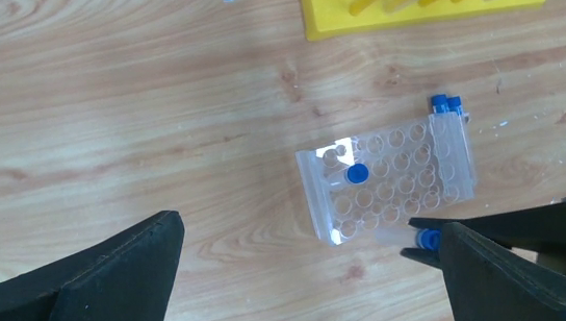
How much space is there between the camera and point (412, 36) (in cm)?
38.8

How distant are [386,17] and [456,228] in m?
0.276

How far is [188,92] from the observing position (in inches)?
13.70

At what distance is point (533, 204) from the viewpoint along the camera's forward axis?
1.393 feet

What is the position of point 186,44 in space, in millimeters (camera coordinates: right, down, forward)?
(-72, -88, 346)

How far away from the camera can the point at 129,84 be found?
0.338m

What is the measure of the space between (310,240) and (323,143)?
0.081 m

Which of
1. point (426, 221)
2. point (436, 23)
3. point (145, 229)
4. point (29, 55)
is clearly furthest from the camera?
point (436, 23)

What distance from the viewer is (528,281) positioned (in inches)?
3.45

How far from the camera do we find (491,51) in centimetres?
40.7

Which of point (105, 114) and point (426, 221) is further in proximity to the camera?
point (105, 114)

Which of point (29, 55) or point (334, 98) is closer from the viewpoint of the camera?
point (29, 55)

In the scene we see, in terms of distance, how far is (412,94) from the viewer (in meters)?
0.390

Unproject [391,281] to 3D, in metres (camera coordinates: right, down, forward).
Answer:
(0.097, 0.108, 0.393)

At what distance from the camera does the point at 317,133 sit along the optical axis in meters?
0.373

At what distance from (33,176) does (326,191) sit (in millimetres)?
214

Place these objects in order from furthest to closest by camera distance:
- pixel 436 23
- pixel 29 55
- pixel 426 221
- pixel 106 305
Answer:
1. pixel 436 23
2. pixel 29 55
3. pixel 426 221
4. pixel 106 305

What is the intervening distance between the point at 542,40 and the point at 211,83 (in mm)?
319

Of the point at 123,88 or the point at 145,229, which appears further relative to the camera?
the point at 123,88

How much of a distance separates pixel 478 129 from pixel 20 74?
0.375m

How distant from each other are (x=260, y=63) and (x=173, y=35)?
68 mm

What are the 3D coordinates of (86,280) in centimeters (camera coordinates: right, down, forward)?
(-3.9, 2.4, 9.1)

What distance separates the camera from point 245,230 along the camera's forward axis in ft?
1.187
